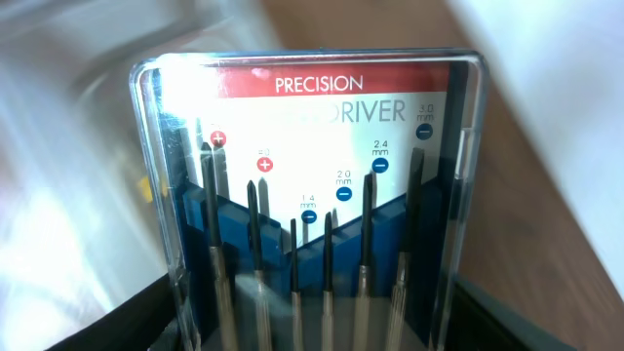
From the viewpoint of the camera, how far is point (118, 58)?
314 millimetres

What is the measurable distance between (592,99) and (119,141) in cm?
51.0

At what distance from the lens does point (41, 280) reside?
290 mm

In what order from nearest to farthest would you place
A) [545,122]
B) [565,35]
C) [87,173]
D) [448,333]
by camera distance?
[448,333]
[87,173]
[565,35]
[545,122]

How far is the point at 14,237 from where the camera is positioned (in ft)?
0.943

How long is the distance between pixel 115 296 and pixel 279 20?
33.0 cm

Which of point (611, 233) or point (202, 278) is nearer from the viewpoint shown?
point (202, 278)

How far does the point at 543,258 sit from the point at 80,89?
56.9 centimetres

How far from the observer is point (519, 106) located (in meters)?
0.382

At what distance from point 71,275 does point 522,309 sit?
51.1 centimetres

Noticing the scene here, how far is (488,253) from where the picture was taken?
391 millimetres

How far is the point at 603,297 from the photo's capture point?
0.419 meters

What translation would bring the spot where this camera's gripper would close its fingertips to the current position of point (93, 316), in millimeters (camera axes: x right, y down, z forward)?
(-205, 100, 203)

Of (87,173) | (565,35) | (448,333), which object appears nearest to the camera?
(448,333)

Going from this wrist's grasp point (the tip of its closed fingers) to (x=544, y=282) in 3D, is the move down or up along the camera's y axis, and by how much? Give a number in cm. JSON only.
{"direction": "down", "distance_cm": 10.5}

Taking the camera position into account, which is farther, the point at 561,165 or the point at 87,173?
the point at 561,165

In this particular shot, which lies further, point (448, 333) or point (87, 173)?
point (87, 173)

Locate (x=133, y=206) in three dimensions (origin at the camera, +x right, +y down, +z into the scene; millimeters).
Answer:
(-173, 32, 310)

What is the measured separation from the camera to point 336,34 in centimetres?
36.3

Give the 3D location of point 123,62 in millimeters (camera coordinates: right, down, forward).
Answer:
(-186, -112, 314)

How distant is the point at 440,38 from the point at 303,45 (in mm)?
172

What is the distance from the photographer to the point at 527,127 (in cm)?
38.8

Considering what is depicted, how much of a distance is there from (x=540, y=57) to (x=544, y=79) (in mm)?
26

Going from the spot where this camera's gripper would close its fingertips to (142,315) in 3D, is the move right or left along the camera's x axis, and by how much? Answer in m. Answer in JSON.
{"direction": "left", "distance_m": 0.035}

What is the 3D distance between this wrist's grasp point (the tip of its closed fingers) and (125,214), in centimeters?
27.9

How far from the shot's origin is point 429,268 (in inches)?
3.53

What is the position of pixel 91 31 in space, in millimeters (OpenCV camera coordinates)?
(-216, -141, 310)
